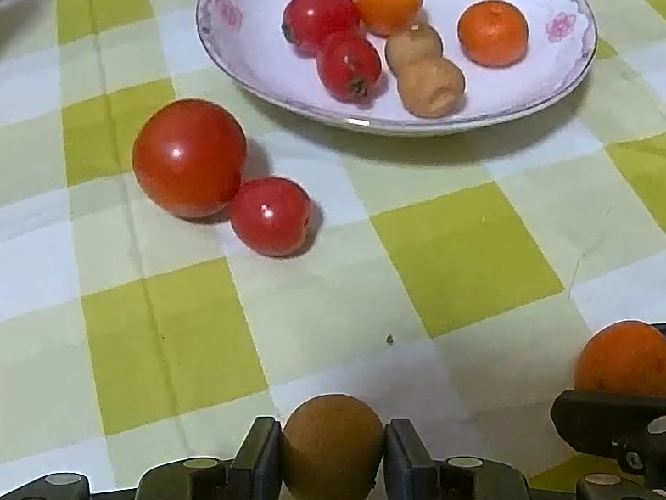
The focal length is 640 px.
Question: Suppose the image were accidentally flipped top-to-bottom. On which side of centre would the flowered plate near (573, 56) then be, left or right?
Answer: Right

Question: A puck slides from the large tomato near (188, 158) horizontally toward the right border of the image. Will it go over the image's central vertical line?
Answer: Yes

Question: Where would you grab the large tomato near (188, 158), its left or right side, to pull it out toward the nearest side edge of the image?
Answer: Left

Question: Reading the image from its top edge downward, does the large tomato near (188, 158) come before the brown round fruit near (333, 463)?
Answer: Yes

